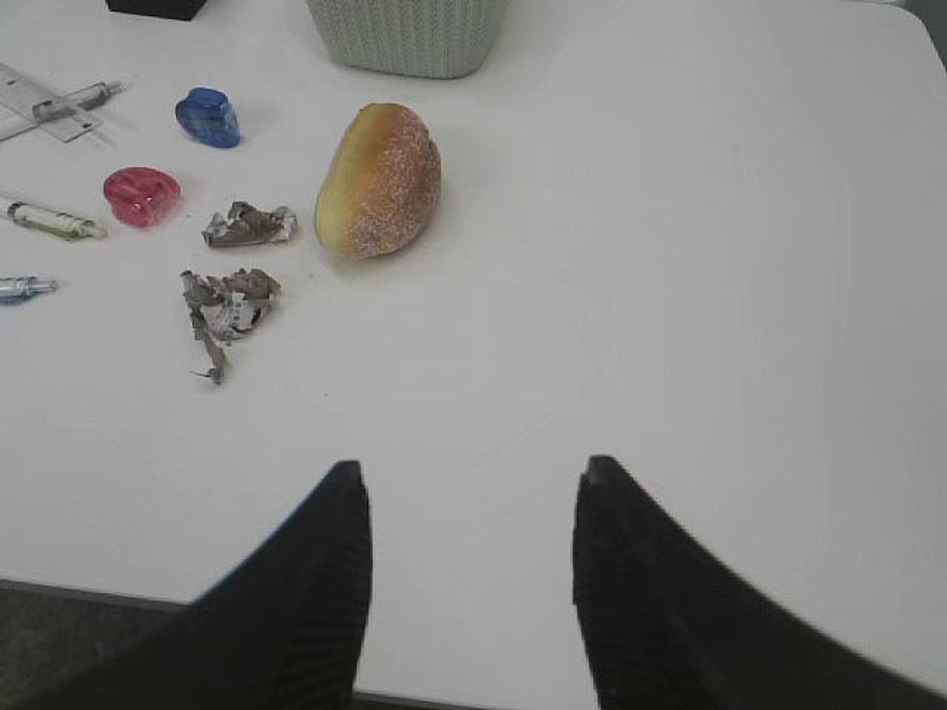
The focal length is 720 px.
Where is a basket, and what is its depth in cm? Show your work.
Location: (407, 34)
Endpoints: (321, 39), (497, 39)
Span in the image = 497 − 321 = 176 px
Real span ≈ 12.9 cm
Depth = focal length × real span / span in the image = 720 × 12.9 / 176 = 52.8 cm
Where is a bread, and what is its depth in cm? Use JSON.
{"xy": [381, 179], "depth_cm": 40.3}
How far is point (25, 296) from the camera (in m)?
0.413
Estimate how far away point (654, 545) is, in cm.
8.8
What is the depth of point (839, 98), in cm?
55.2
